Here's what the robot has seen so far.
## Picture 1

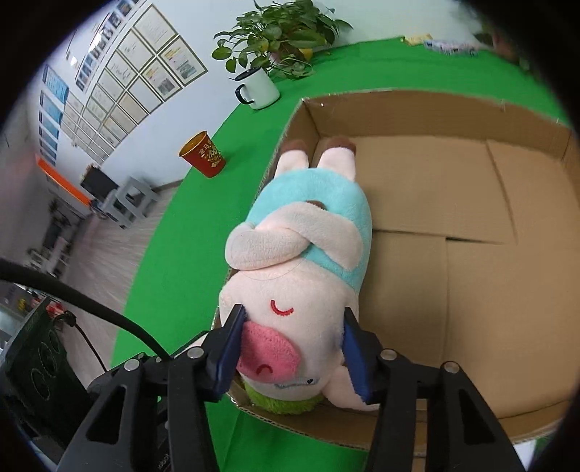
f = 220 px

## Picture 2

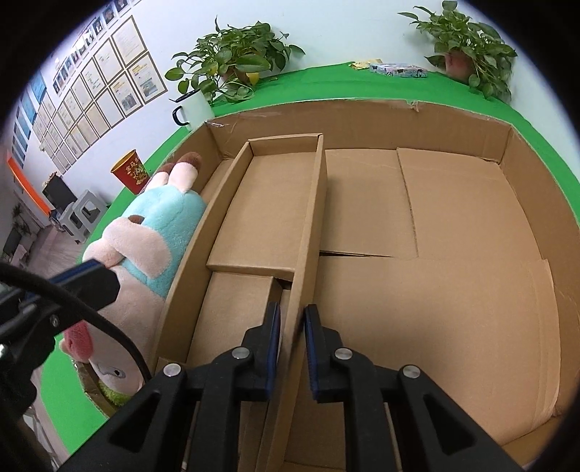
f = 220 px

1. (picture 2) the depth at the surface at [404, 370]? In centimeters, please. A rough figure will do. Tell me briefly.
Roughly 6 cm.
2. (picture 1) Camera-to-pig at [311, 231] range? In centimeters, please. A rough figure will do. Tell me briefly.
Somewhere near 12 cm.
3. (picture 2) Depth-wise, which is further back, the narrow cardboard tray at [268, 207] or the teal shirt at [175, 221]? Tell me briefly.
The farther one is the narrow cardboard tray.
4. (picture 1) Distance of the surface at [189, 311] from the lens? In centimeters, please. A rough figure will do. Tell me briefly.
That's 28 cm.
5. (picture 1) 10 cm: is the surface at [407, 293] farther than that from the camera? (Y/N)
Y.
